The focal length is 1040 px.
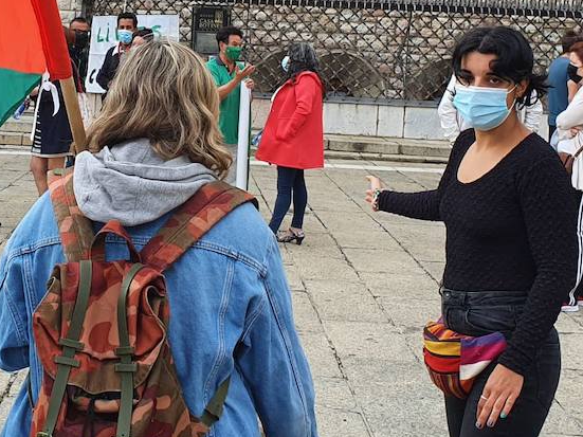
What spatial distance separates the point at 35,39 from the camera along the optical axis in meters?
2.42

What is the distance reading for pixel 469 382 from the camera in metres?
2.83

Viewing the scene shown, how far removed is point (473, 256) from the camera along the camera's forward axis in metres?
2.85

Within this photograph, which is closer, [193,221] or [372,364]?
[193,221]

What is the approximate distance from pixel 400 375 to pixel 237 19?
13275mm

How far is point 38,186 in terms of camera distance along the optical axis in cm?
867

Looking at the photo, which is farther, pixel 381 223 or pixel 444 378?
pixel 381 223

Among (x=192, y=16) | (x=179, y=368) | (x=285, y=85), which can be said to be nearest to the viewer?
(x=179, y=368)

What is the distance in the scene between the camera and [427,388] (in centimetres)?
521

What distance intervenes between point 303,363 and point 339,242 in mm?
6792

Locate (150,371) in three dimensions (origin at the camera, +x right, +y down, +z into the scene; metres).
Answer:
(-0.23, 0.25, 1.71)

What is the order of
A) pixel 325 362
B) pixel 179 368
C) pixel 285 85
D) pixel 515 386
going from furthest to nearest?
1. pixel 285 85
2. pixel 325 362
3. pixel 515 386
4. pixel 179 368

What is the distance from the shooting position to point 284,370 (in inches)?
78.0

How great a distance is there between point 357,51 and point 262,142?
9.98 m

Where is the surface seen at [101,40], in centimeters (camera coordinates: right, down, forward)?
(-303, -283, 1617)

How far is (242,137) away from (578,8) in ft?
36.8

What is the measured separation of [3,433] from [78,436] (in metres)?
0.33

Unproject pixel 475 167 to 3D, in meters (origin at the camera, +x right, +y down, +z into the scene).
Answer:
(0.50, -0.15, 2.95)

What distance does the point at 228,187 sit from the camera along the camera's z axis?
6.41 feet

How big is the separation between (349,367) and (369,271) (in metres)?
2.40

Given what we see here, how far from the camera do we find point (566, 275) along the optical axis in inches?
106

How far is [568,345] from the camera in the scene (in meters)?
6.18

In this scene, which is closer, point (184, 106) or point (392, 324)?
point (184, 106)
